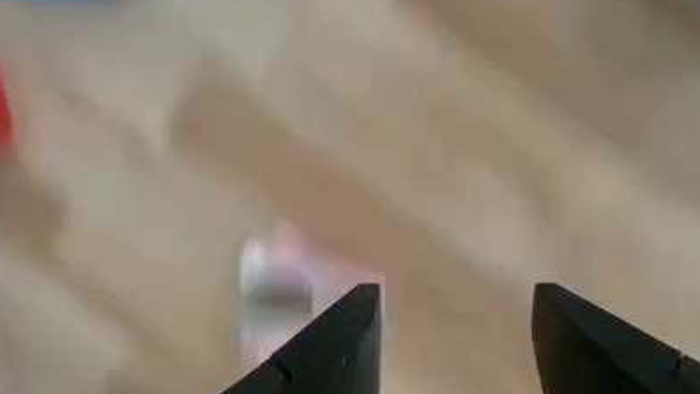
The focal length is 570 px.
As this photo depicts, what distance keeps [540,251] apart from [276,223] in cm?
9.8

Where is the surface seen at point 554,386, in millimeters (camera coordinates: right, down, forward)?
(33, 31, 90)

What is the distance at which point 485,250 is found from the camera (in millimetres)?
206

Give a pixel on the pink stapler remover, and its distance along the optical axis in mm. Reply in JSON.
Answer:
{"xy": [276, 287], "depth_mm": 228}

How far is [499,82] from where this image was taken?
190 mm

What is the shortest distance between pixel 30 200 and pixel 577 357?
0.750ft

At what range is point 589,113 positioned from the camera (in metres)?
0.19

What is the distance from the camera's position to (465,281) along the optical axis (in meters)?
0.21

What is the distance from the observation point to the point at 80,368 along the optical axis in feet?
0.85

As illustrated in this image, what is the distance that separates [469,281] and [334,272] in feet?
0.17

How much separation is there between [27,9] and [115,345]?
13.6 cm

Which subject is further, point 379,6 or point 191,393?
point 191,393

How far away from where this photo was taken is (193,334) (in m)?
0.24

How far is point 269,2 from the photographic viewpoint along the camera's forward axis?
20.0 centimetres

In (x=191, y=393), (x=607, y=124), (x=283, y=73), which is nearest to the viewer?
(x=607, y=124)

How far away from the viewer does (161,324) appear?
0.801ft

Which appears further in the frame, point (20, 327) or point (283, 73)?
point (20, 327)

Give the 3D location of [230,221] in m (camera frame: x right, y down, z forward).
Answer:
(-0.045, 0.010, 0.225)
